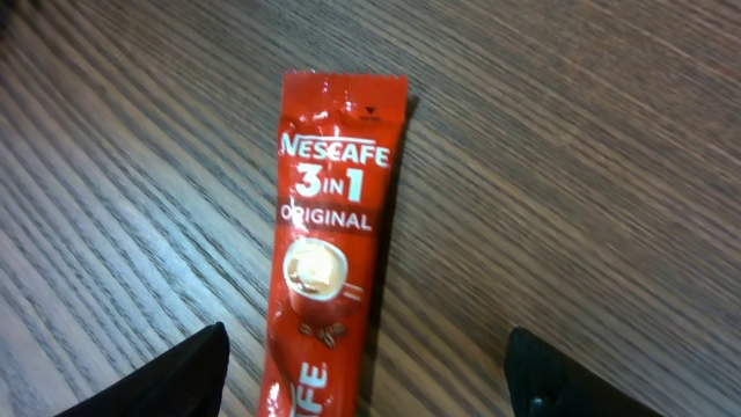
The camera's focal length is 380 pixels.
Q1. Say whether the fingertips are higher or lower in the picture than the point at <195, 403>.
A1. Higher.

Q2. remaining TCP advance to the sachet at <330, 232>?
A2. 1.8 centimetres.

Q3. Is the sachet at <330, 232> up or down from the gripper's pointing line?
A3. Up.

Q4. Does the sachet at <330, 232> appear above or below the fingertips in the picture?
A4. Above.

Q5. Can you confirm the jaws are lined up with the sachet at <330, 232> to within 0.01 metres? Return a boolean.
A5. False

